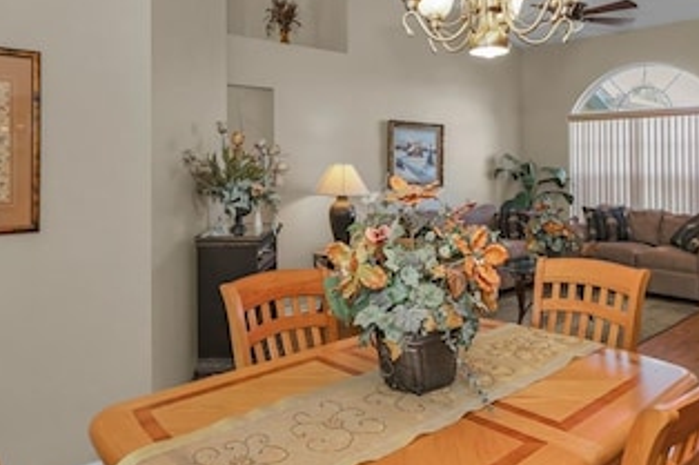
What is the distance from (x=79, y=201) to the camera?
8.53 feet

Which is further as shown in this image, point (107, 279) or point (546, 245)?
point (546, 245)

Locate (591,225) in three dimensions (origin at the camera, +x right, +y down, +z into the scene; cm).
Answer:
(285, -9, 685)

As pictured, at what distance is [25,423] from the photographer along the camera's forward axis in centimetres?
252

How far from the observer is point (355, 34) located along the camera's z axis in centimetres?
605

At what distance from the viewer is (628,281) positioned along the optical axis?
6.65 feet

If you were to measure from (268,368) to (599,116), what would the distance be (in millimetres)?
6686

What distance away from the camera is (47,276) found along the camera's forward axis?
254 cm

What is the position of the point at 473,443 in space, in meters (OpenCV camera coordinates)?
(0.26, 0.44, 1.26)

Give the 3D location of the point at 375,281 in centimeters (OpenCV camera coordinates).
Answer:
(6, 11, 140)

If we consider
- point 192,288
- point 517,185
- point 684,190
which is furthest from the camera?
point 517,185

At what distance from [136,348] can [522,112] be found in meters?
6.50

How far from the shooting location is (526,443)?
1.26 meters

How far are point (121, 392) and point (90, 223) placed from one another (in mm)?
768

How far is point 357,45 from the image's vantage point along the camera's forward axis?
19.9 ft

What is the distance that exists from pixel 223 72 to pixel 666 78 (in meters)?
5.56

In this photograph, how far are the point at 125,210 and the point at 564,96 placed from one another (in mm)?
6309

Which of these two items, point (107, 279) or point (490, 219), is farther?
point (490, 219)

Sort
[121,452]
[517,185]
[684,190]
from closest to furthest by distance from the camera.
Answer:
[121,452], [684,190], [517,185]

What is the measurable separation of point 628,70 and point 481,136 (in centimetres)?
192

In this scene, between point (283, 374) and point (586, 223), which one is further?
point (586, 223)

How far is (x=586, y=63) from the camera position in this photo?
23.8 feet

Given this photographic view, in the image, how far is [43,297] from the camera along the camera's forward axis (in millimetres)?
2532
